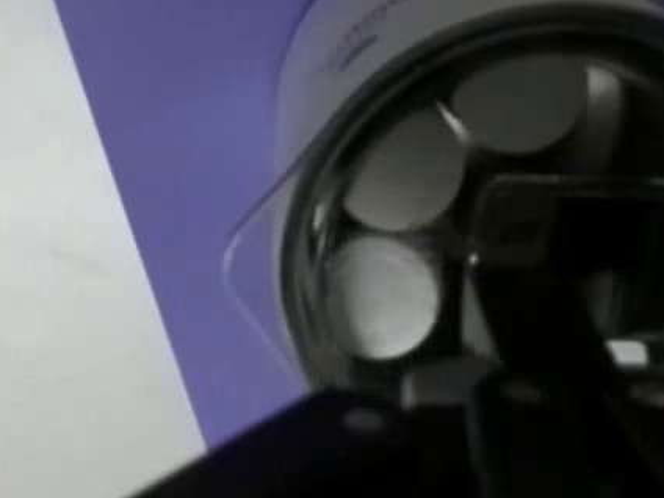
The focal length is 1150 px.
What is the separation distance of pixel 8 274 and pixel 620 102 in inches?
6.60

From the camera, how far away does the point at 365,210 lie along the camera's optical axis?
185 millimetres

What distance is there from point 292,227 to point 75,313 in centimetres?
12.9

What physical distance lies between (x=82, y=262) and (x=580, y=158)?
145mm

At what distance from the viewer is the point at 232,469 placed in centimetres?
11.2

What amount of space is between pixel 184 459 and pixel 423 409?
18.6cm

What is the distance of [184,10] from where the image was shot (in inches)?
10.23

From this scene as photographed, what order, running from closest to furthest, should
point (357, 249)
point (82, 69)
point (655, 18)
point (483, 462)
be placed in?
point (483, 462)
point (655, 18)
point (357, 249)
point (82, 69)

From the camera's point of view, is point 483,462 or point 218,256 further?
point 218,256

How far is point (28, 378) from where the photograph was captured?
11.73 inches

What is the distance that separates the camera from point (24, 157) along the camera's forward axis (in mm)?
274

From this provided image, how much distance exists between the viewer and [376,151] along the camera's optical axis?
0.181 m

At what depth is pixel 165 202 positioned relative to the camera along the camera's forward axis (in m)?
0.278

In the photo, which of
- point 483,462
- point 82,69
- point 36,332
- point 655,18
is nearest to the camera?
point 483,462

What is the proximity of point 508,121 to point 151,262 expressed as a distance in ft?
0.425

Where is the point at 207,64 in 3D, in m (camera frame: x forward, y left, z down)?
(0.265, 0.029, -0.043)

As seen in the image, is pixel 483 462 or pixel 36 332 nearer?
pixel 483 462

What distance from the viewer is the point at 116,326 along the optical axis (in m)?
0.293

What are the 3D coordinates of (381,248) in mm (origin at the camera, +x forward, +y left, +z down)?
(189, -8, 0)

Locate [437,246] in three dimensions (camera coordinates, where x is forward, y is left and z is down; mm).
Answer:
(189, -17, 0)

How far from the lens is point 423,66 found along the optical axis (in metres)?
0.169

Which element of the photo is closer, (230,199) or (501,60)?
(501,60)

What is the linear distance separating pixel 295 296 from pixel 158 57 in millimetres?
102
